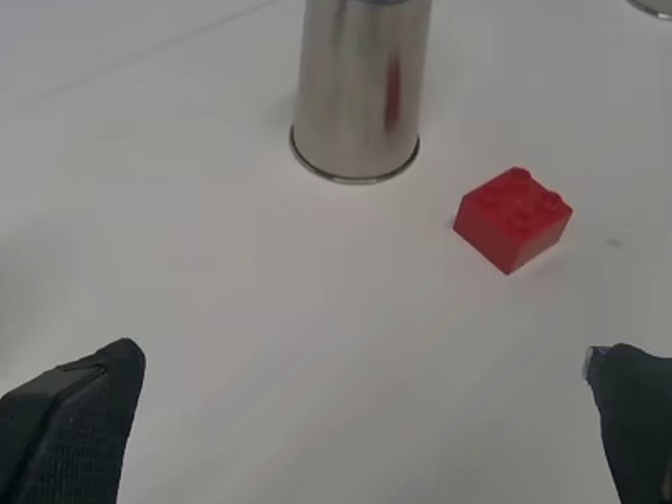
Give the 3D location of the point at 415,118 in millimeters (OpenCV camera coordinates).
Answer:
(33, -56, 286)

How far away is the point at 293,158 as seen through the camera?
299 millimetres

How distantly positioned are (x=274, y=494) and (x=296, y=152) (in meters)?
0.160

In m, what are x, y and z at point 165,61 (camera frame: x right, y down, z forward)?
(-0.086, -0.095, 0.338)

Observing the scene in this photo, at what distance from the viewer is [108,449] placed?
0.082 m

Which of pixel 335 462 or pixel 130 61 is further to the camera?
pixel 130 61

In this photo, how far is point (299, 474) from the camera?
19.8 centimetres

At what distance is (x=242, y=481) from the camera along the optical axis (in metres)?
0.194

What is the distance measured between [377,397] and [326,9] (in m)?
0.138

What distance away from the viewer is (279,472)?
0.651ft

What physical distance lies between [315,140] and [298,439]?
0.131m

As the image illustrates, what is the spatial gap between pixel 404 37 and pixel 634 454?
0.197 metres

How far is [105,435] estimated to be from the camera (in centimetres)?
8.1

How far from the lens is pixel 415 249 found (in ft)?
0.877

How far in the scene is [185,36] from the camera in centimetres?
35.0

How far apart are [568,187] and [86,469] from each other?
0.255 metres

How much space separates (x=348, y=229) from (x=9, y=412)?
21.0 cm

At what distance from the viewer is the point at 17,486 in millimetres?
59

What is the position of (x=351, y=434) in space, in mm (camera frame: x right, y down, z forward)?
(5, 59, 210)
